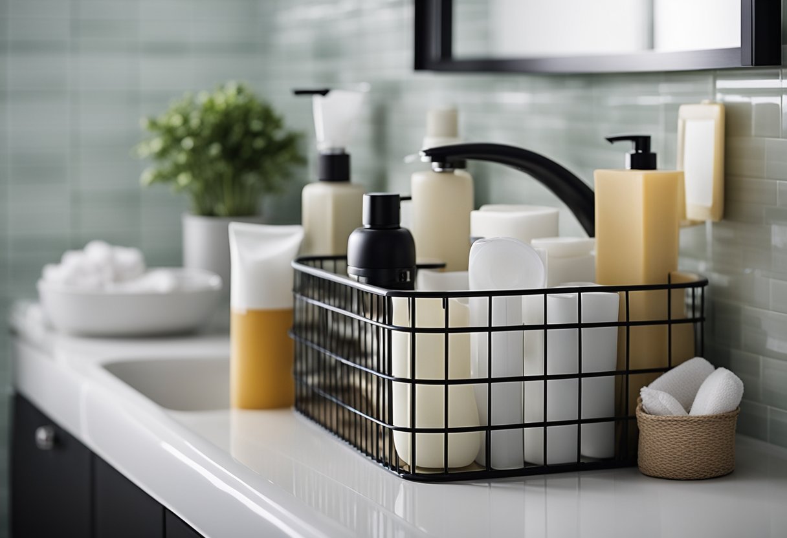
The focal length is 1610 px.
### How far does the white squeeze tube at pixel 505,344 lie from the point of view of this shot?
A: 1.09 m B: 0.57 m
A

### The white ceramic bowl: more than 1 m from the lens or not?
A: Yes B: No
A

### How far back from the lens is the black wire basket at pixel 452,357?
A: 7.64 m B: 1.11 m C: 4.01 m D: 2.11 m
B

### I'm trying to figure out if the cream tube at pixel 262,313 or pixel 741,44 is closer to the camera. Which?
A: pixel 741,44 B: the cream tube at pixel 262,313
A

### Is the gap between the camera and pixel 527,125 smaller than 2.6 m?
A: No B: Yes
B

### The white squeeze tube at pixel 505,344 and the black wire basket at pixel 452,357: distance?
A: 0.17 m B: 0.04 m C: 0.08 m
B

